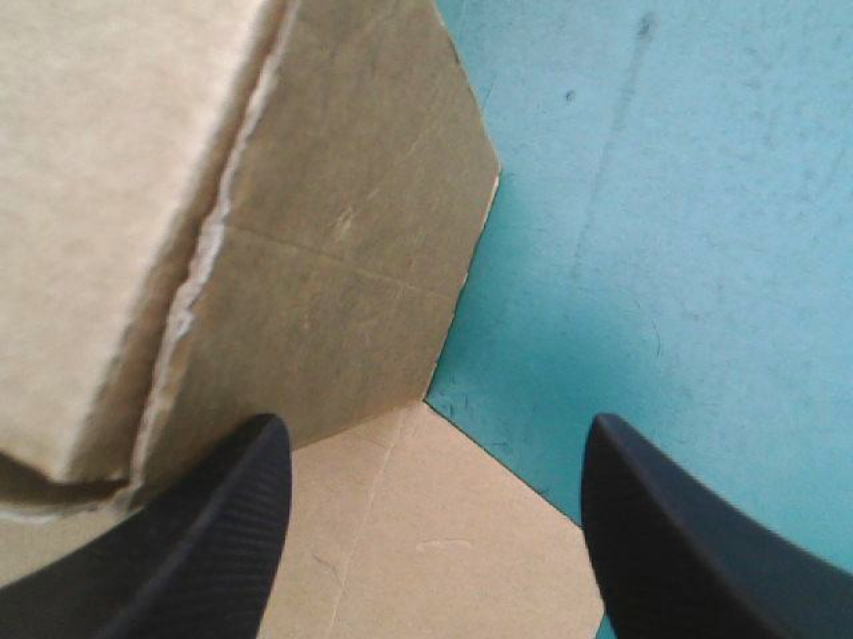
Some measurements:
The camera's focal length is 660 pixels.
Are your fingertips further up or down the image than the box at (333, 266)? down
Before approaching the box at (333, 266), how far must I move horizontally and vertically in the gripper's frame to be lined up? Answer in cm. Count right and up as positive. (-1.9, 3.2)
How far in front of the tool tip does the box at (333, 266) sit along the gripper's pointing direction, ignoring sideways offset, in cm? 1.9
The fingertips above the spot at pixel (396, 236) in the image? no
